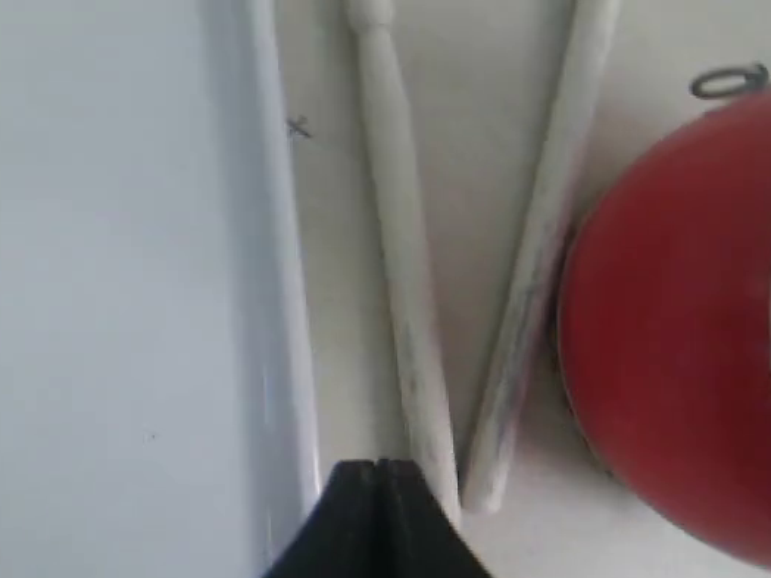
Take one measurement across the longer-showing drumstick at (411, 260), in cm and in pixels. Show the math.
Physical size ≈ 1.3 cm
Endpoints: (386, 264), (426, 259)
Apparent size = √((426 - 386)² + (264 - 259)²) = 40 px
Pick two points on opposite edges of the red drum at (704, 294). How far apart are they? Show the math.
Physical size ≈ 12.3 cm
Endpoints: (704, 116), (704, 540)
Apparent size = 540 - 116 = 424 px
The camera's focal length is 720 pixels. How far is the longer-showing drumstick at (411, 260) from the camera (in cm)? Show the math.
Distance from the camera = focal length · physical size / apparent size = 720 · 1.3 / 40 = 23.4 cm
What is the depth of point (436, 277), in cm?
23.7
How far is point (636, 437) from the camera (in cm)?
20.6
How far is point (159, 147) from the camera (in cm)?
20.7
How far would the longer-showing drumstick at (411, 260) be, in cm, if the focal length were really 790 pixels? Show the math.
Distance from the camera = focal length · physical size / apparent size = 790 · 1.3 / 40 = 25.7 cm
